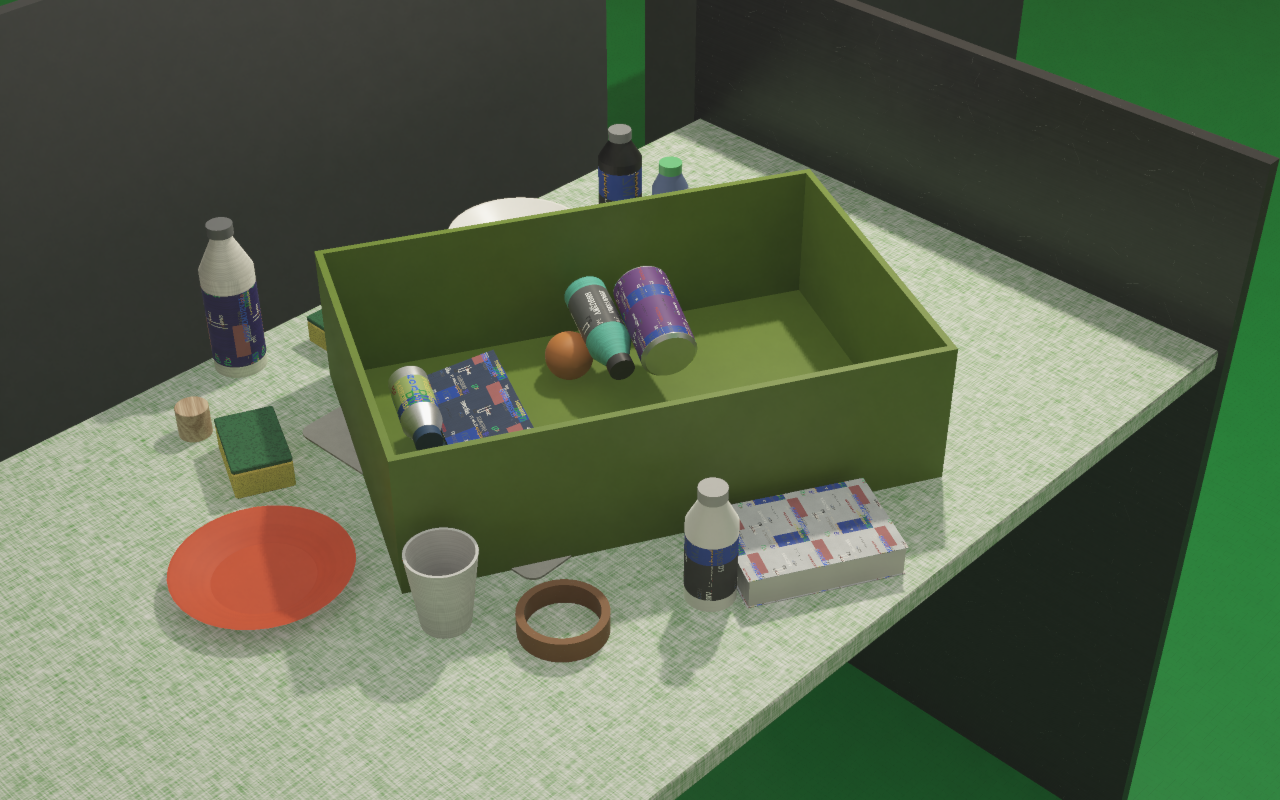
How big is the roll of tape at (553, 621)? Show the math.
Actual size ≈ 9.1 cm
Opposite edges: (516, 621), (610, 621)
Size in pixels = 610 - 516 = 94 px
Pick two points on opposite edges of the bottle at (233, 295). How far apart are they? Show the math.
Actual size ≈ 6.2 cm
Opposite edges: (203, 301), (257, 292)
Size in pixels = sqrt((257 - 203)^2 + (301 - 292)^2) = 55 px
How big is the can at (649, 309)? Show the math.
Actual size ≈ 13.1 cm
Opposite edges: (632, 270), (676, 371)
Size in pixels = sqrt((676 - 632)^2 + (371 - 270)^2) = 110 px
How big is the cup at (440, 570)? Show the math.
Actual size ≈ 10.7 cm
Opposite edges: (440, 528), (440, 638)
Size in pixels = 638 - 528 = 110 px
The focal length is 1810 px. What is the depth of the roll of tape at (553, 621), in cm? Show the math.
Distance from the camera = focal length * actual size / size in pixels = 1810 * 9.1 / 94 = 175.2 cm
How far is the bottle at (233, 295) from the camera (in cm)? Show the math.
Distance from the camera = focal length * actual size / size in pixels = 1810 * 6.2 / 55 = 204.0 cm
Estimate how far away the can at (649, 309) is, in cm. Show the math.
Distance from the camera = focal length * actual size / size in pixels = 1810 * 13.1 / 110 = 215.6 cm
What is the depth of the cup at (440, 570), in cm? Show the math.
Distance from the camera = focal length * actual size / size in pixels = 1810 * 10.7 / 110 = 176.1 cm
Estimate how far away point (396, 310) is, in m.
2.10
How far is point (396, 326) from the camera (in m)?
2.11
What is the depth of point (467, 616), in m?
1.76
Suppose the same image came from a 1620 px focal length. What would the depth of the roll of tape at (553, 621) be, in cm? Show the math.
Distance from the camera = focal length * actual size / size in pixels = 1620 * 9.1 / 94 = 156.8 cm
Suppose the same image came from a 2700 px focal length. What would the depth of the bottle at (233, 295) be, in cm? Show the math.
Distance from the camera = focal length * actual size / size in pixels = 2700 * 6.2 / 55 = 304.4 cm
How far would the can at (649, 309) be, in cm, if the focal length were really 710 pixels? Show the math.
Distance from the camera = focal length * actual size / size in pixels = 710 * 13.1 / 110 = 84.6 cm
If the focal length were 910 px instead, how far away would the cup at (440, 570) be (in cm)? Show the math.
Distance from the camera = focal length * actual size / size in pixels = 910 * 10.7 / 110 = 88.5 cm
